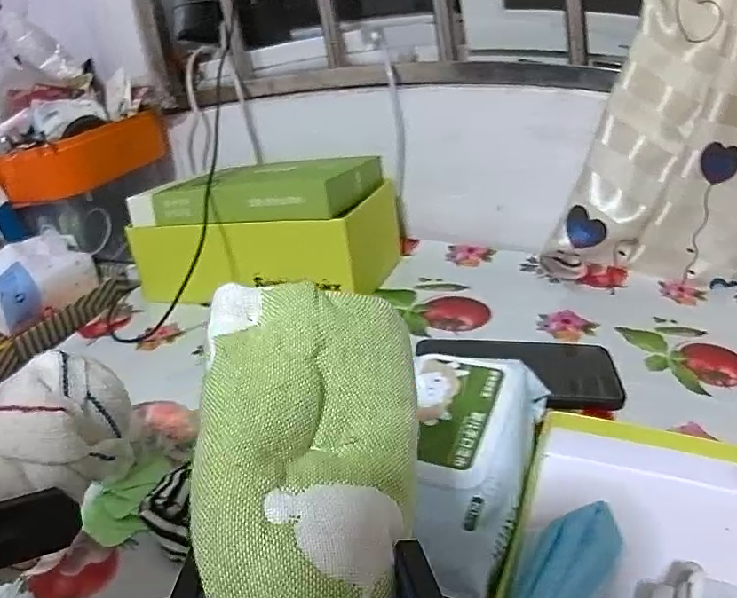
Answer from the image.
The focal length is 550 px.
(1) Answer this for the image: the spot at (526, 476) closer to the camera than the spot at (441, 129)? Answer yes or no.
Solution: Yes.
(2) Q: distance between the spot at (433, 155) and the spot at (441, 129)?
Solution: approx 3.3 cm
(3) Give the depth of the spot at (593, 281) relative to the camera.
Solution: Approximately 55.0 cm.
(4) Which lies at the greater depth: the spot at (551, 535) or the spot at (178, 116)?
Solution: The farther one is the spot at (178, 116).
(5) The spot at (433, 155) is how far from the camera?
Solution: I'd say 61.2 cm.
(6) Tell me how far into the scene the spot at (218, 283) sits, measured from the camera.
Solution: I'd say 56.0 cm.
